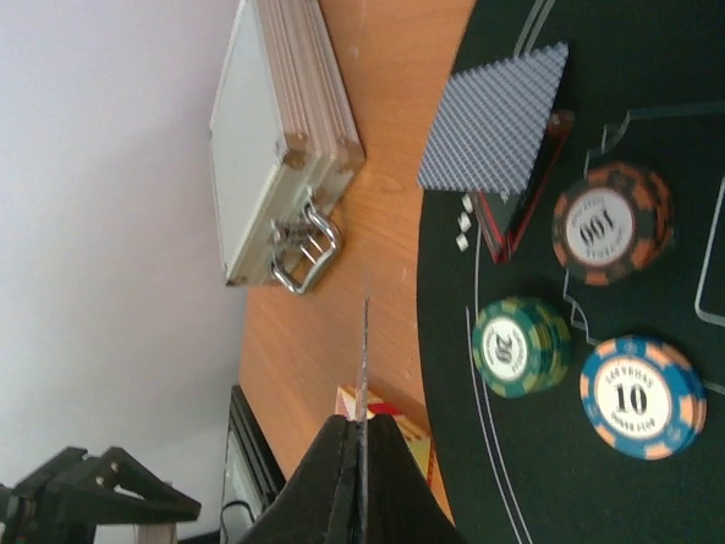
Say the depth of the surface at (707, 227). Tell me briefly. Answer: 15.1 centimetres from the camera.
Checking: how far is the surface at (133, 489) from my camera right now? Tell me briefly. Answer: I'd estimate 31.4 centimetres.
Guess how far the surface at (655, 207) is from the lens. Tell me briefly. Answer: It's roughly 15.5 centimetres from the lens.
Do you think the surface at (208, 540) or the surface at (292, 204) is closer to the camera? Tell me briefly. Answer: The surface at (292, 204) is closer.
